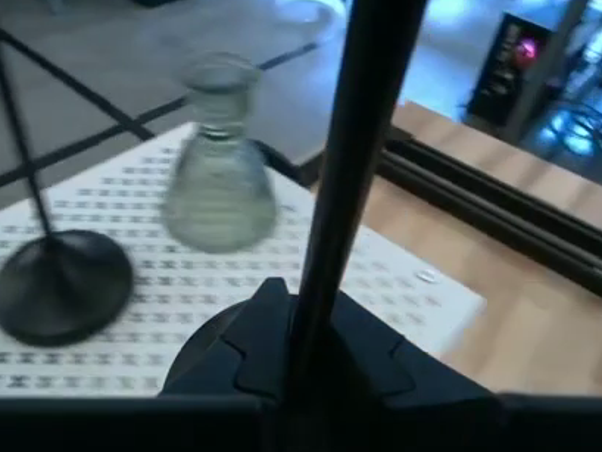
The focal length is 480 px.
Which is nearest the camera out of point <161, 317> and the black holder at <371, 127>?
the black holder at <371, 127>
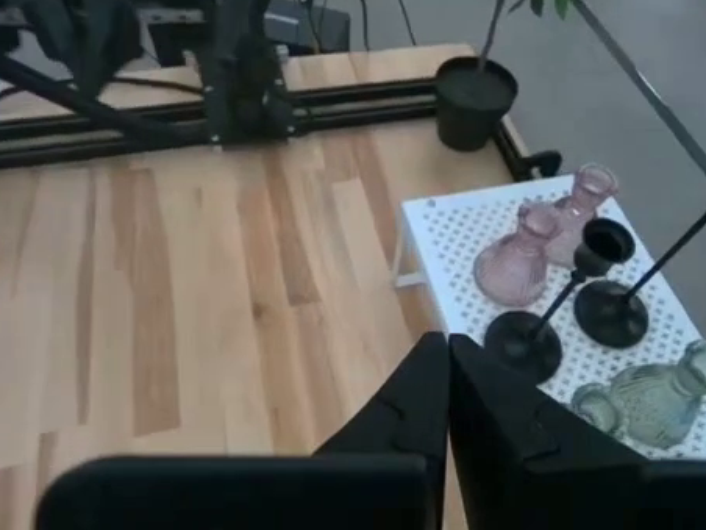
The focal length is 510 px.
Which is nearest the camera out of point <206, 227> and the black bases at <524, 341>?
the black bases at <524, 341>
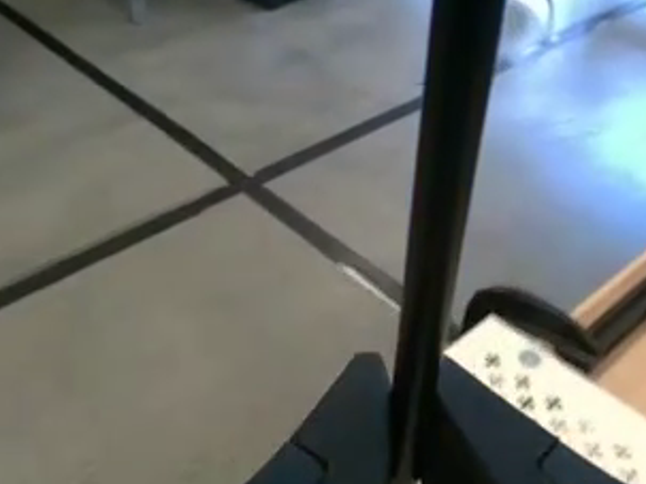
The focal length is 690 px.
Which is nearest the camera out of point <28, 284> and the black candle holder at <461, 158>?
the black candle holder at <461, 158>
